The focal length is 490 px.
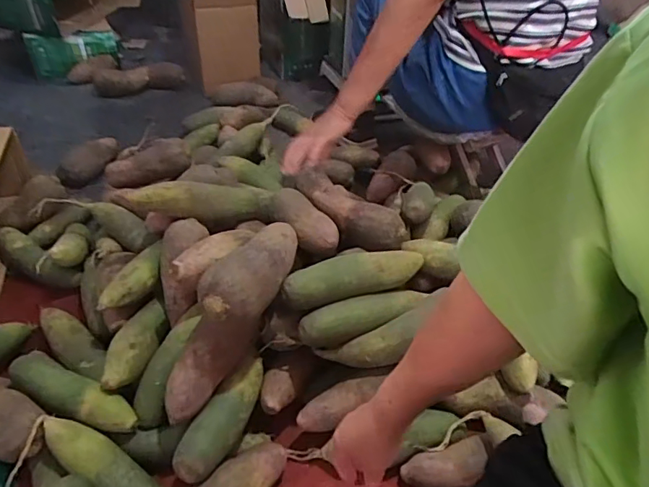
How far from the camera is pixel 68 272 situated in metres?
0.882

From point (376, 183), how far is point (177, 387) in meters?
0.642

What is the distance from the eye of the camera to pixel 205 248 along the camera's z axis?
67.5cm

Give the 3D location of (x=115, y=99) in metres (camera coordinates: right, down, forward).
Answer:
(-0.656, -0.452, 1.551)

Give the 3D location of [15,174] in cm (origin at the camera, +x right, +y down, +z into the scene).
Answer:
(-66.1, -14.8, 105.8)

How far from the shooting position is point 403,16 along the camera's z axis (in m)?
0.768

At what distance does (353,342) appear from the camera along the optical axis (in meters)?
0.667

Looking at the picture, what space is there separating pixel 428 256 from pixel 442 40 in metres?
0.427

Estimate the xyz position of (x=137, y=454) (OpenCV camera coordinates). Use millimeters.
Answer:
(-241, 272, 639)

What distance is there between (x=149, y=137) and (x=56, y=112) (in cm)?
79.1

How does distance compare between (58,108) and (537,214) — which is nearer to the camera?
(537,214)

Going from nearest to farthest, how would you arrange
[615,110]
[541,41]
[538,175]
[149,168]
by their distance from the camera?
[615,110] < [538,175] < [541,41] < [149,168]

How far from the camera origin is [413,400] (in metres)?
0.442

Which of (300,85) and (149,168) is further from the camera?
(300,85)

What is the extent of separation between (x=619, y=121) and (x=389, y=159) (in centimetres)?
98.9

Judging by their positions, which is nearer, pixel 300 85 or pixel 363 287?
pixel 363 287

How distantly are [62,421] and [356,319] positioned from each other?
384 millimetres

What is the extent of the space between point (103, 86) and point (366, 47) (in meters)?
1.110

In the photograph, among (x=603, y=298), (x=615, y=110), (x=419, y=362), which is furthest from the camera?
(x=419, y=362)

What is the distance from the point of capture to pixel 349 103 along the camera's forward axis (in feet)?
2.708

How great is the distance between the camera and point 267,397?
2.181 ft

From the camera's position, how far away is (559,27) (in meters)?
0.869

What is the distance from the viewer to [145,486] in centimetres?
59.3
